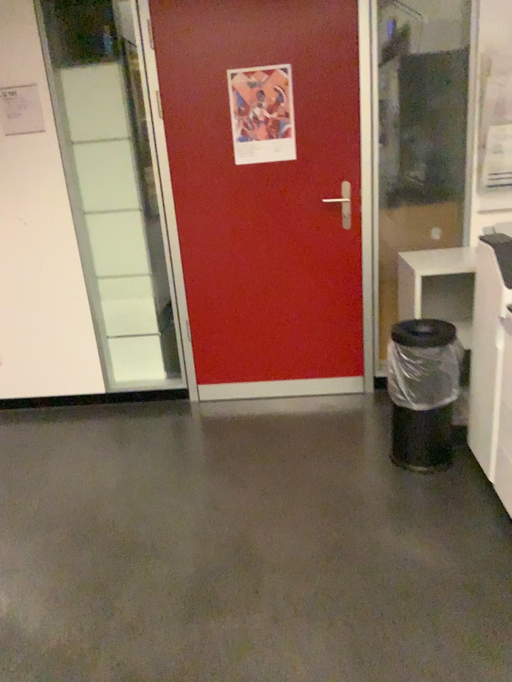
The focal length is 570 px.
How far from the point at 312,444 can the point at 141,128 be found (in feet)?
5.82

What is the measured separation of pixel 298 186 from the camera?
2814 mm

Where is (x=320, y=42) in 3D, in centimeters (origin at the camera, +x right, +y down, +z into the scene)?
(30, -133, 260)

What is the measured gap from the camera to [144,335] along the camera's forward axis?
3234mm

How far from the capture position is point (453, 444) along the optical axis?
2.48m

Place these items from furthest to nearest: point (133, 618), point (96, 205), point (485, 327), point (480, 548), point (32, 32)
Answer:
point (96, 205), point (32, 32), point (485, 327), point (480, 548), point (133, 618)

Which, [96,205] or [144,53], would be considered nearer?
[144,53]

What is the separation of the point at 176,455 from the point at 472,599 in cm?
142

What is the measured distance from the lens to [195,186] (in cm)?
285

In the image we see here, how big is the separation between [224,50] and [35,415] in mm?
2153

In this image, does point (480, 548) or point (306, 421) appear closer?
point (480, 548)

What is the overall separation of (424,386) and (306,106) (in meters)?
1.42

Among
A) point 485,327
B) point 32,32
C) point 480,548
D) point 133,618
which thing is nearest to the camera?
point 133,618

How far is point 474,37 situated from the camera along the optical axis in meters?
2.56

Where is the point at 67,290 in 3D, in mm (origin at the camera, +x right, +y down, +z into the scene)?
(-1009, -231, 3057)

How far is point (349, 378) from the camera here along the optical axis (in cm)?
313

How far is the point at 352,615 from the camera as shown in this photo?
1.71m

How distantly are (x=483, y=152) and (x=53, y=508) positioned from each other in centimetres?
248

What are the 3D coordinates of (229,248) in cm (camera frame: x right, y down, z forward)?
(-13, -44, 294)

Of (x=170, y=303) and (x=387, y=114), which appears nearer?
(x=387, y=114)

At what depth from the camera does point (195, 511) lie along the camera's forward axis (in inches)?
88.7

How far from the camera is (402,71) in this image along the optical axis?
8.90 feet

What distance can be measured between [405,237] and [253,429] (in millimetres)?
1272
